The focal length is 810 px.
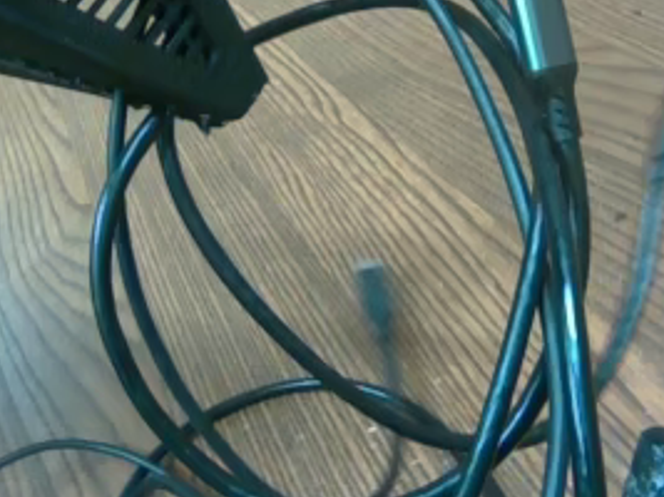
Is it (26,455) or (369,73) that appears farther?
(369,73)

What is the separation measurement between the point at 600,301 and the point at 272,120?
0.232 m

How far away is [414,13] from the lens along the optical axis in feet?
1.724

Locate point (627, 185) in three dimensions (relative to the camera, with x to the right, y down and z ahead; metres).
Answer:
(0.125, -0.028, 0.361)

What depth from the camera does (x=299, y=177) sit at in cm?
43.3

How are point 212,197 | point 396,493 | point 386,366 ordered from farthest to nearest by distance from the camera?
point 212,197 → point 386,366 → point 396,493

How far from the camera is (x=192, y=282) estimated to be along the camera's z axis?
1.304ft

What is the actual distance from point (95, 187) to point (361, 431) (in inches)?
10.14

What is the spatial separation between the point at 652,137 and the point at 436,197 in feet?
0.324

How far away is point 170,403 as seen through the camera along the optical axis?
0.346 m

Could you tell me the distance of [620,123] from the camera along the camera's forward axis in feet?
1.282

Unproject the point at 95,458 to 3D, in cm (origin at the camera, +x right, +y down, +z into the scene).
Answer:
(-9.9, 8.7, 33.5)

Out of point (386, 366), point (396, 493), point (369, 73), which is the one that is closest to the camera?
point (396, 493)

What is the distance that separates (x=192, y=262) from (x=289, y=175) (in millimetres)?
73

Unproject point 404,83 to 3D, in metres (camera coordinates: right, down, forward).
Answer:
(0.041, -0.096, 0.468)

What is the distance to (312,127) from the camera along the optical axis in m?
0.464

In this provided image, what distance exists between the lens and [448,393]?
0.311 m

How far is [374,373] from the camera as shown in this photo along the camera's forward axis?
32.7cm

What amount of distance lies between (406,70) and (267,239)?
14.7cm

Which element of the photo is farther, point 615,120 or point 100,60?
point 615,120

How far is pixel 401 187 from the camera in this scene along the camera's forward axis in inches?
15.84

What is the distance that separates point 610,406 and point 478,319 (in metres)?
0.060

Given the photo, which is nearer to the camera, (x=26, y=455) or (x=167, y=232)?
(x=26, y=455)
